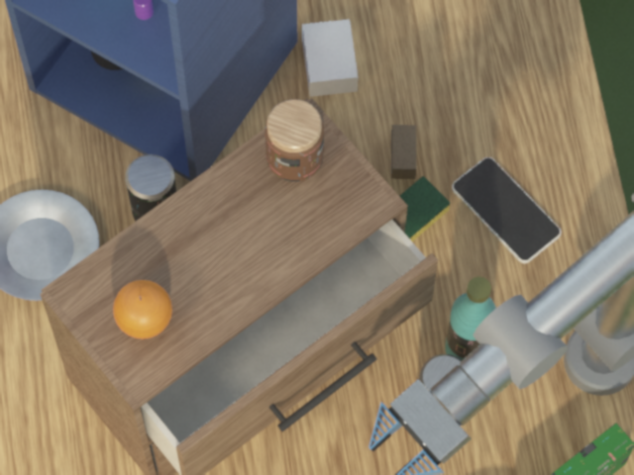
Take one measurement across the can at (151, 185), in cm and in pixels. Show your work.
Real size ~ 6.4 cm
Opposite edges: (128, 190), (175, 181)
Apparent size = sqrt((175 - 128)**2 + (190 - 181)**2) = 48 px
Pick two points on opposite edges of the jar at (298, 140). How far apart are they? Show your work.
Real size ~ 7.0 cm
Opposite edges: (265, 140), (323, 140)
Apparent size = 323 - 265 = 58 px
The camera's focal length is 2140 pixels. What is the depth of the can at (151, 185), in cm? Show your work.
Depth = focal length * real size / apparent size = 2140 * 6.4 / 48 = 285.3 cm
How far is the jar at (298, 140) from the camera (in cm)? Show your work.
Depth = focal length * real size / apparent size = 2140 * 7.0 / 58 = 258.3 cm
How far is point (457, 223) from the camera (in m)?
2.99
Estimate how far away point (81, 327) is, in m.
2.59
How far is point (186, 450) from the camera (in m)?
2.54
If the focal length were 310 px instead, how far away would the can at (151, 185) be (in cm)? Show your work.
Depth = focal length * real size / apparent size = 310 * 6.4 / 48 = 41.3 cm
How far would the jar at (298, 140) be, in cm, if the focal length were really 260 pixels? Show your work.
Depth = focal length * real size / apparent size = 260 * 7.0 / 58 = 31.4 cm
